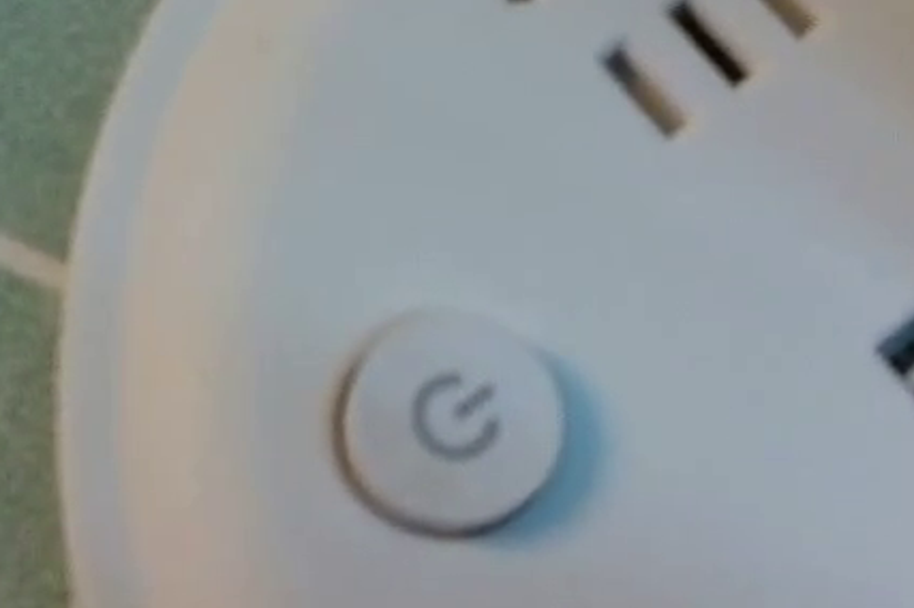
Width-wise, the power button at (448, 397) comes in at 1.5 centimeters.
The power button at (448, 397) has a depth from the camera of 13.0 centimeters.
